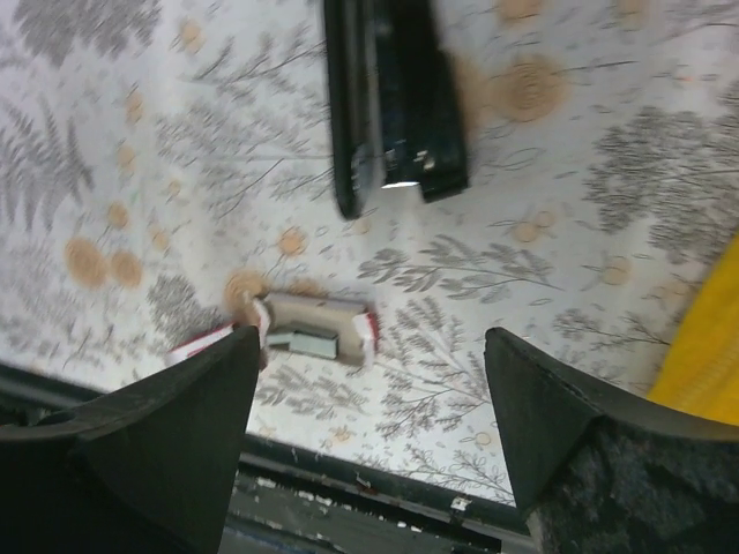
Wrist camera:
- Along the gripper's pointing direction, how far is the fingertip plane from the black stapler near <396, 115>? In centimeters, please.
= 10.7
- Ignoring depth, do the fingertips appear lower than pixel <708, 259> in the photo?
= yes
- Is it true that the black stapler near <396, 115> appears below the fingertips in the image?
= no
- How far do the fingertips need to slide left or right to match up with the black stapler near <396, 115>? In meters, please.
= right by 0.011
